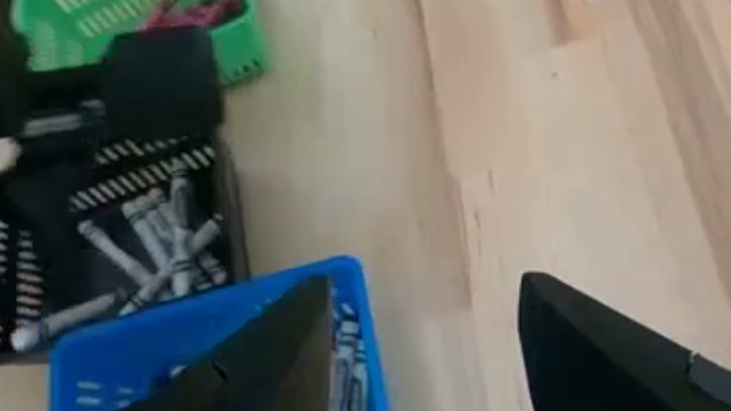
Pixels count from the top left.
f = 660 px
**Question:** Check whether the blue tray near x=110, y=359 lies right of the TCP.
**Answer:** No.

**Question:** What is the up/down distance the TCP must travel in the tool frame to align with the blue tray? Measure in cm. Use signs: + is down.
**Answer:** +13

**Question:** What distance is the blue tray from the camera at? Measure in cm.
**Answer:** 31

